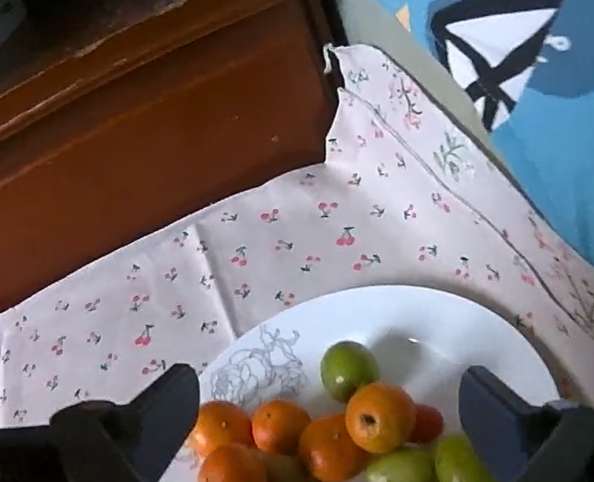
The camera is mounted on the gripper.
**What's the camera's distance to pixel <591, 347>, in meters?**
0.233

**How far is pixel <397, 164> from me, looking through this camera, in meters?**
0.378

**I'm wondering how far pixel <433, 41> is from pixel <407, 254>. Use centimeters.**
14.9

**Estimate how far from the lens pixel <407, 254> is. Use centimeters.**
36.9

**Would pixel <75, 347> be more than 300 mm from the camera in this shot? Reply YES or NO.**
YES

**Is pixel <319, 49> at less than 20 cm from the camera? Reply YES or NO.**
NO

